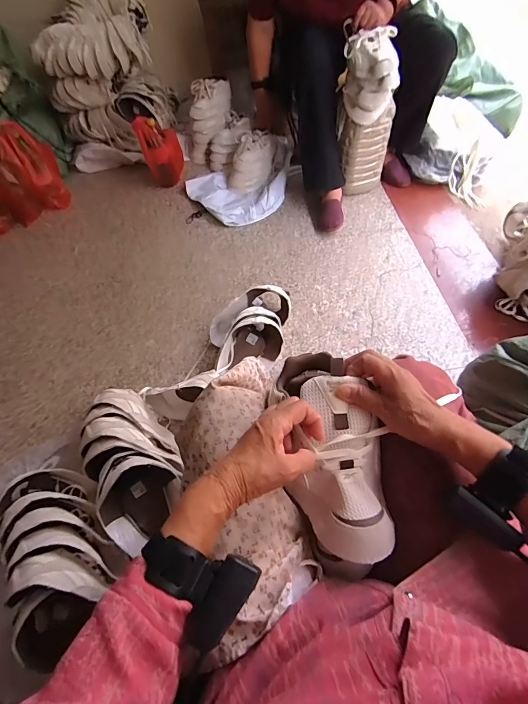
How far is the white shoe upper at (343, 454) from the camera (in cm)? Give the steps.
Opposite edges: (309, 354), (360, 579)
Physical size ≈ 26.6 cm
Size in the image = √((360 − 309)² + (579 − 354)²) = 231 px
Focal length ≈ 370 px
Distance from the camera = focal length × physical size / size in the image = 370 × 26.6 / 231 = 42.6 cm
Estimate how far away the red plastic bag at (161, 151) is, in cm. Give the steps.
Opposite edges: (143, 116), (171, 187)
Physical size ≈ 29.2 cm
Size in the image = √((171 − 143)² + (187 − 116)²) = 76 px
Distance from the camera = focal length × physical size / size in the image = 370 × 29.2 / 76 = 142.2 cm
